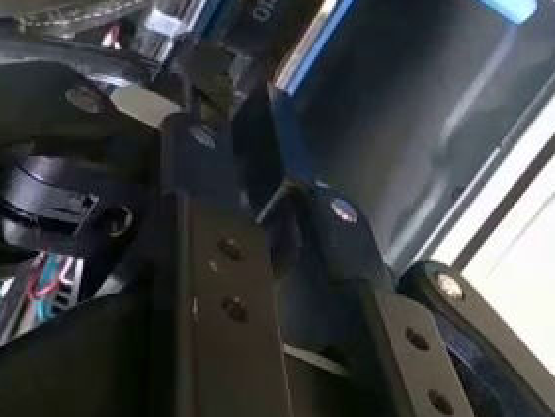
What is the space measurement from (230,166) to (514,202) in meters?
0.079

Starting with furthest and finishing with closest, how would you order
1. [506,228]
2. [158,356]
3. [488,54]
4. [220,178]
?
[506,228] > [488,54] > [220,178] > [158,356]

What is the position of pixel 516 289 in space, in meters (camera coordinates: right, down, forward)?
(0.110, 0.037, 0.381)

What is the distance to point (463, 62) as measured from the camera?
0.209 m

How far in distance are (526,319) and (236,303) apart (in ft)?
1.085

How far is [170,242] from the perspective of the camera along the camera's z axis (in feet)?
0.295

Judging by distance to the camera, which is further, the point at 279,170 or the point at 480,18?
the point at 480,18

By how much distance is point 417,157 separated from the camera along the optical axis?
0.683ft

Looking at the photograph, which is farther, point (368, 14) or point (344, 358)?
point (368, 14)

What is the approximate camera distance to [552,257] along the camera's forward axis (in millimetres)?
374

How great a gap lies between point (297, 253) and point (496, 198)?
6.8 cm

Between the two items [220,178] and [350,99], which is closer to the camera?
[220,178]

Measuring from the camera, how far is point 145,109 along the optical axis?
0.119 metres

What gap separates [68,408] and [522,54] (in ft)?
0.475

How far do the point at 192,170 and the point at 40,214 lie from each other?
0.021 metres

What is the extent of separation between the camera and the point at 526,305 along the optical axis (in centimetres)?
38.5

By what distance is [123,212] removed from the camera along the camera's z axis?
10.8cm

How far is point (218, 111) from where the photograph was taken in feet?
0.424

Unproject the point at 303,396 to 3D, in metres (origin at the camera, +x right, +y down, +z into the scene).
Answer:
(0.003, 0.020, 0.087)

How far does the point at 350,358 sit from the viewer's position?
9.4cm

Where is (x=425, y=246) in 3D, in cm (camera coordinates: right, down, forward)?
(3.3, 0.8, 18.1)

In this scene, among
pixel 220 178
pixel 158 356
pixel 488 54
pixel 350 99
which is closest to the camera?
pixel 158 356
